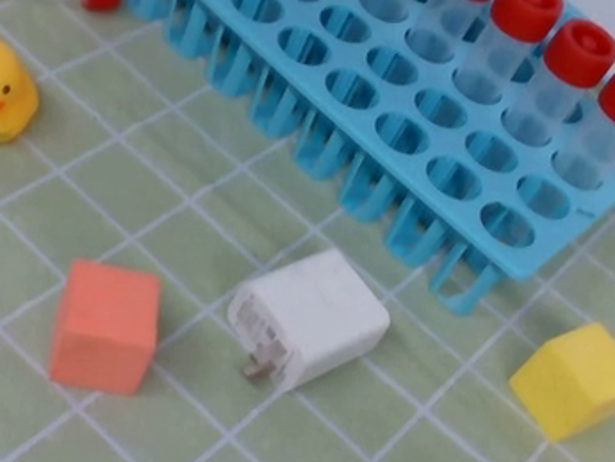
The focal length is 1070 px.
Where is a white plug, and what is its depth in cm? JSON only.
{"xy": [305, 318], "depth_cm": 46.6}
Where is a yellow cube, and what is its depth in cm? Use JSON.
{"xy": [574, 384], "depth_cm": 48.9}
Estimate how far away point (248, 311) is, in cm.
47.6
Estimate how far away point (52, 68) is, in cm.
55.3
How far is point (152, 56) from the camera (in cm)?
58.1
